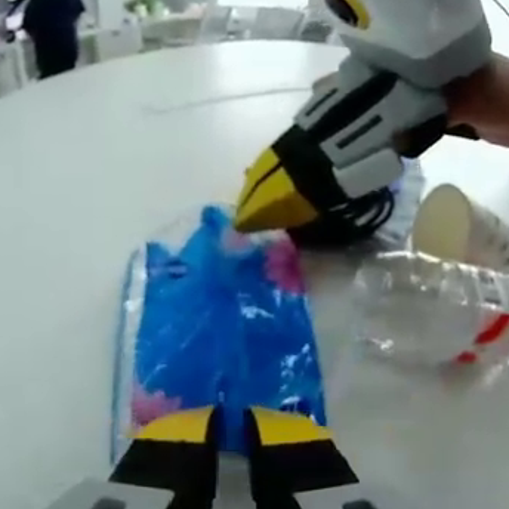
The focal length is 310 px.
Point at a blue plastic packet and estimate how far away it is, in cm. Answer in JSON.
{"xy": [215, 327], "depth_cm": 14.0}
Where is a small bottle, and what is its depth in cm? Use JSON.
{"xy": [426, 309], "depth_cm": 14.5}
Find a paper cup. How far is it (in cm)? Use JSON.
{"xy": [456, 228], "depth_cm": 16.6}
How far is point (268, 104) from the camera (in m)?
0.420
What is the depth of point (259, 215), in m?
0.169
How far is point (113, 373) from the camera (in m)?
0.158
